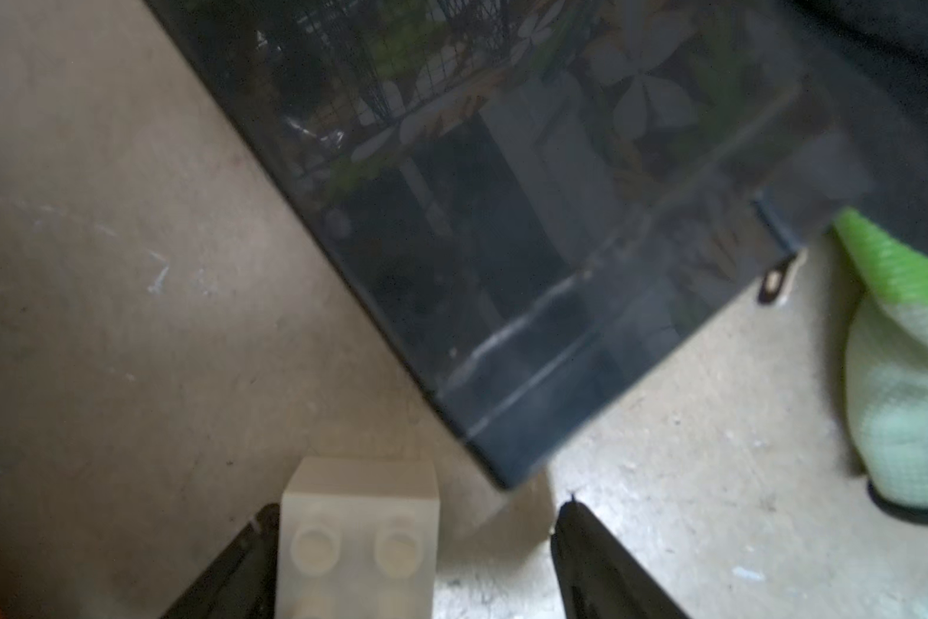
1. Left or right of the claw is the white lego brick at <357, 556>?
Hmm, left.
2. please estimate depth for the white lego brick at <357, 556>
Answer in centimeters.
About 8 centimeters.
